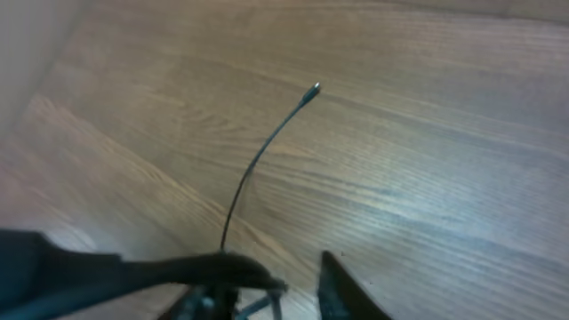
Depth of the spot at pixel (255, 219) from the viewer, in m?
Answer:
0.394 m.
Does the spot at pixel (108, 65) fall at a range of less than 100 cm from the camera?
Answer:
Yep.
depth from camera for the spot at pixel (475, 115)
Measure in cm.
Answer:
33.3 cm.
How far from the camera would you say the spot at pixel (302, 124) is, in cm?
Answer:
41.1 cm.
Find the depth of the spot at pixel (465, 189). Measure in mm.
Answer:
314 mm.
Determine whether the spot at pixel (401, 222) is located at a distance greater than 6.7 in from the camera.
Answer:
Yep.
